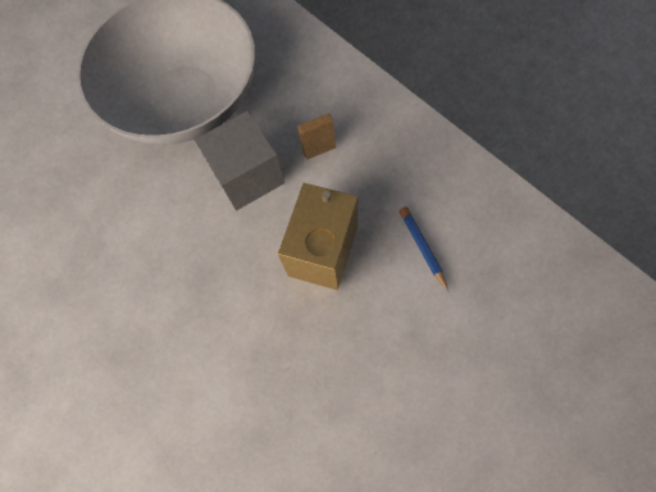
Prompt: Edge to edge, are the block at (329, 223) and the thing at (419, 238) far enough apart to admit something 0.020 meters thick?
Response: Yes.

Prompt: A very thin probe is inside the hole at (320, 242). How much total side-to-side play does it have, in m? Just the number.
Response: 0.026

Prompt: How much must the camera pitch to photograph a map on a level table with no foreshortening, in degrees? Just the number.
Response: 20

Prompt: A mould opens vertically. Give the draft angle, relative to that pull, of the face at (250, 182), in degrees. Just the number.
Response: 0

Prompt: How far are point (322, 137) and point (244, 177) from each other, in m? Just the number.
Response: 0.095

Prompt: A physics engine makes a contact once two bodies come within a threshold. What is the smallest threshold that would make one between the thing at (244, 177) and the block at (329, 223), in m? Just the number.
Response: 0.044

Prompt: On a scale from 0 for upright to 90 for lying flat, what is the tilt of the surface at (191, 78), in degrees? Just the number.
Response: 90

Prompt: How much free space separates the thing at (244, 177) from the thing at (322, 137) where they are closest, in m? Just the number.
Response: 0.033

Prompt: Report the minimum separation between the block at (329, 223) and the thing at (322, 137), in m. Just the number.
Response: 0.062

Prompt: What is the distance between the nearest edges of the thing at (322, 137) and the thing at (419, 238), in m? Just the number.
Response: 0.102

